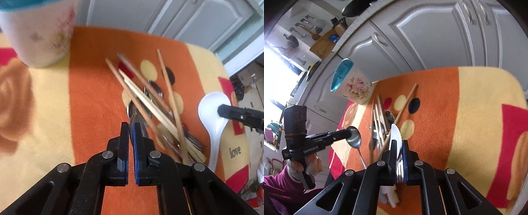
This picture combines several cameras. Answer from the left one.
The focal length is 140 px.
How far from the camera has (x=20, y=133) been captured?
13.7cm

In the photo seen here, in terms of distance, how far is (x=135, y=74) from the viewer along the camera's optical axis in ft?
0.691

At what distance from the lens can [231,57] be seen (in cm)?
73.7

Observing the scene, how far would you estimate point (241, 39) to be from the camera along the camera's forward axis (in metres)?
0.631

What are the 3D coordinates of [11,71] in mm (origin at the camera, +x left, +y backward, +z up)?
(183, -152, 49)

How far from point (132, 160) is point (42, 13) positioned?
195mm

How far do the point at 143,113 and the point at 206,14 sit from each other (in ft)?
2.055

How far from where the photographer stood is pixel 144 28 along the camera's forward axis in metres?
0.570

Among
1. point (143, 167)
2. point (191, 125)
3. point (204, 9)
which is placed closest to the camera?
point (143, 167)

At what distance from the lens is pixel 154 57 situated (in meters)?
0.257

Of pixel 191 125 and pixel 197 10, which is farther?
pixel 197 10

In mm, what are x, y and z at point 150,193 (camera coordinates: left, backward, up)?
(-26, -171, -119)

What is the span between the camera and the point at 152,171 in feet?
0.247

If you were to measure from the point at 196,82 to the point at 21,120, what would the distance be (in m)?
0.316

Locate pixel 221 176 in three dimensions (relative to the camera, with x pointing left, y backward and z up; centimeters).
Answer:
(-17.7, -22.1, -14.4)

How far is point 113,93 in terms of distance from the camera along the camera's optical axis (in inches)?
7.94

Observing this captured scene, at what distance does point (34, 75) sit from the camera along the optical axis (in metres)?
0.166

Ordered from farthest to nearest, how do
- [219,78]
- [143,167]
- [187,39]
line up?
[187,39], [219,78], [143,167]

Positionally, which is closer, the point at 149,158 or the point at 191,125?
the point at 149,158

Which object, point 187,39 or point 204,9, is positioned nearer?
point 204,9

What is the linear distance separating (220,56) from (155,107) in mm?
925

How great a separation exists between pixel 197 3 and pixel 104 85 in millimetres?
564

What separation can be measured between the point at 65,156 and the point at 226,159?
0.296 meters
